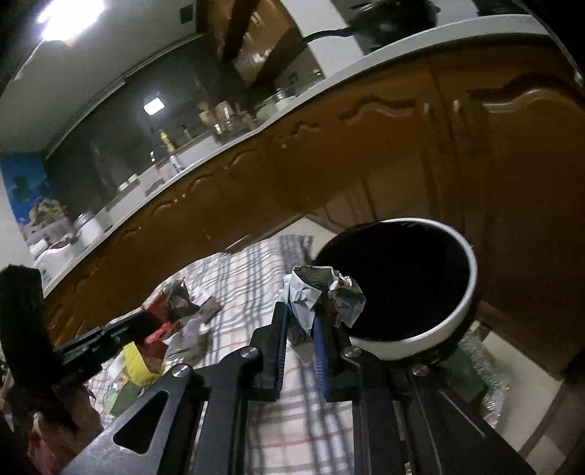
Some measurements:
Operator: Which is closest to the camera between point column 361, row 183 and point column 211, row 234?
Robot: point column 361, row 183
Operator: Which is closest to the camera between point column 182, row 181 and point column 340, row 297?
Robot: point column 340, row 297
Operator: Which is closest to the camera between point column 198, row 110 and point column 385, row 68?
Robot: point column 385, row 68
